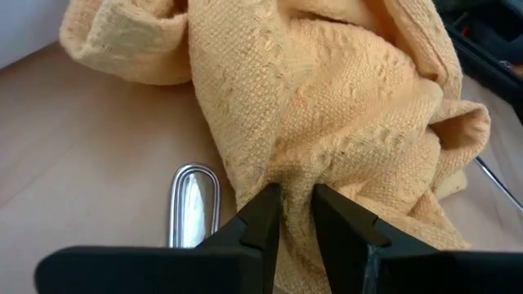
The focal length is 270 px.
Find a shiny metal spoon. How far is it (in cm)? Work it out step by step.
Pixel: (194, 191)
Edge pixels: (170, 204), (219, 208)
Size in pixels = sqrt((219 - 170)^2 + (208 - 204)^2) = 49 px
Actual size ≈ 2.0 cm
Depth = focal length * actual size / size in pixels = 270 * 2.0 / 49 = 11.0 cm
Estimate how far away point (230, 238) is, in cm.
6.2
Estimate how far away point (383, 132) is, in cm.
10.1
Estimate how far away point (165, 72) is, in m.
0.123
